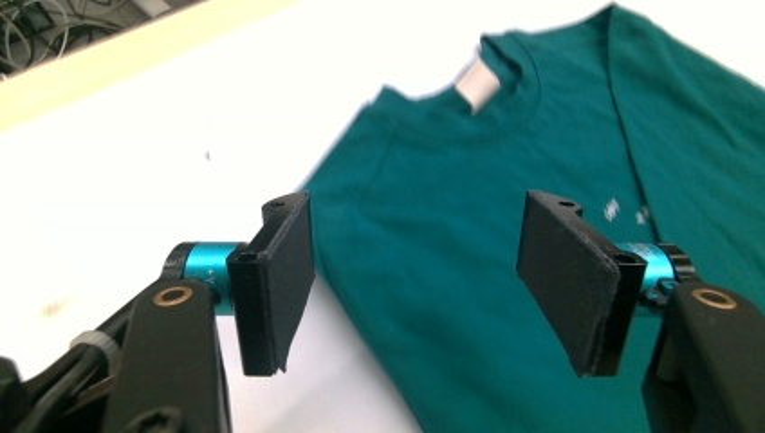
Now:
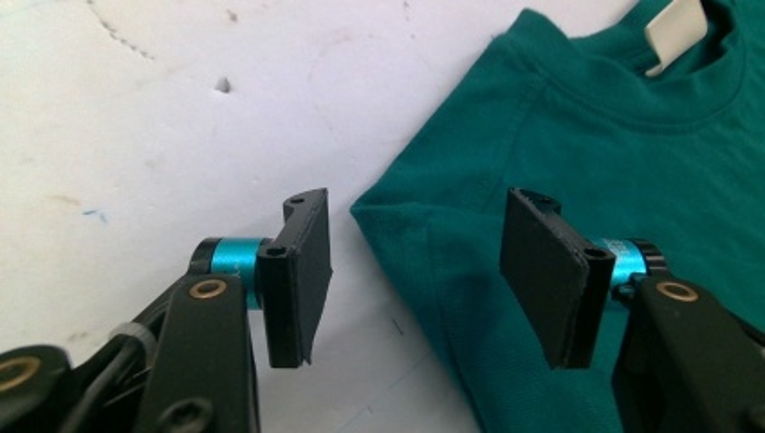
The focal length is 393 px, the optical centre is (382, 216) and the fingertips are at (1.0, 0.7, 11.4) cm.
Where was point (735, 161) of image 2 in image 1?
[530, 158]
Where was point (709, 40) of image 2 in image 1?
[509, 87]
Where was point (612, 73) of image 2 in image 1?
[441, 116]
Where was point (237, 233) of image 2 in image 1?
[215, 238]
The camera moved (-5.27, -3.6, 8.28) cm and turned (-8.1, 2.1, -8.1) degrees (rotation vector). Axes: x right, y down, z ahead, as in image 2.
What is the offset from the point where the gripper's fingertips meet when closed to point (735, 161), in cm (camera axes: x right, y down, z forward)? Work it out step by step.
Same point in image 1: (530, 158)
Lens distortion: small
Without the rotation = (530, 158) rotated by (8.1, -2.1, 8.1) degrees = (528, 122)
Shift in x = 528 - 735 = -207 px
Pixels from centre = 528 - 382 = 146 px
Depth = (focal length * move right - pixels from centre * move ahead) / shift = (393 * (-5.27) - 146 * 8.28) / (-207) = (-2071.11 - 1208.88) / (-207) = -3279.99 / (-207) = 15.8 cm
Right of the camera = (x - centre x) * depth / focal length = (735 - 382) * 15.8 / 393 = 14.2 cm
Down from the camera = (y - centre y) * depth / focal length = (161 - 216) * 15.8 / 393 = -2.2 cm
Offset = (right, down, depth) - fingertips = (14.2, -2.2, 15.8) - (1.0, 0.7, 11.4) = (13.2, -2.9, 4.4) cm
Between the fingers? no
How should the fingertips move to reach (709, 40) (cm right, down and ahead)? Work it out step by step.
Same point in image 1: (509, 87)
Lens distortion: small
Without the rotation = (509, 87) rotated by (8.1, -2.1, 8.1) degrees = (521, 44)
Shift in x = 521 - 709 = -188 px
Pixels from centre = 521 - 382 = 139 px
Depth = (focal length * move right - pixels from centre * move ahead) / shift = (393 * (-5.27) - 139 * 8.28) / (-188) = (-2071.11 - 1150.92) / (-188) = -3222.03 / (-188) = 17.1 cm
Right of the camera ~ 14.4 cm
Down from the camera ~ -7.7 cm
Offset = (right, down, depth) - fingertips = (14.4, -7.7, 17.1) - (1.0, 0.7, 11.4) = (13.4, -8.4, 5.7) cm
Between the fingers? no
